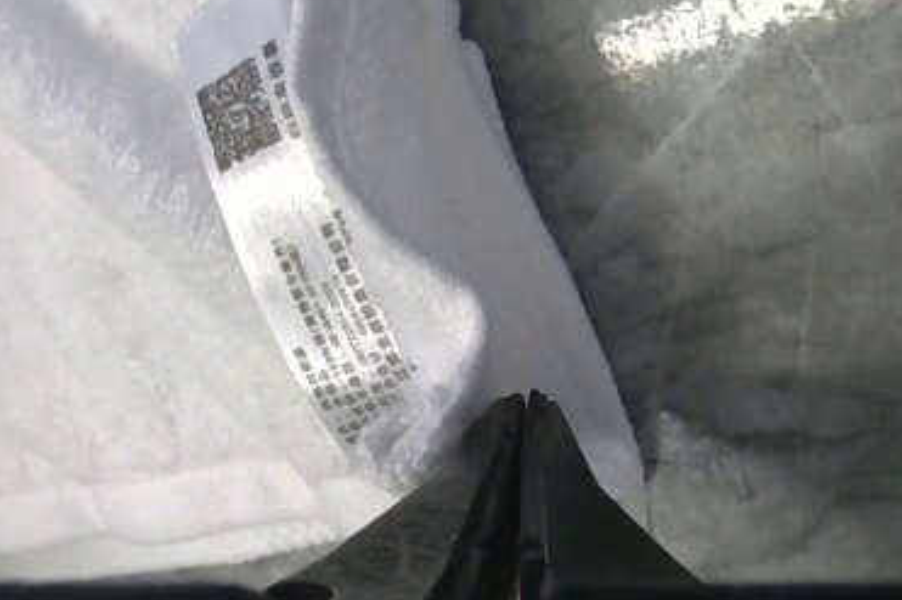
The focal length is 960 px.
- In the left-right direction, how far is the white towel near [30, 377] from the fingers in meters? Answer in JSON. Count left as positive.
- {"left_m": 0.134}
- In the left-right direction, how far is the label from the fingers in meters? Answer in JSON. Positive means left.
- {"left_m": 0.037}
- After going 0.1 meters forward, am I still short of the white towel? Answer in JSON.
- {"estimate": false}
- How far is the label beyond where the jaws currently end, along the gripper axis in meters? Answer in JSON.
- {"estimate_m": 0.024}
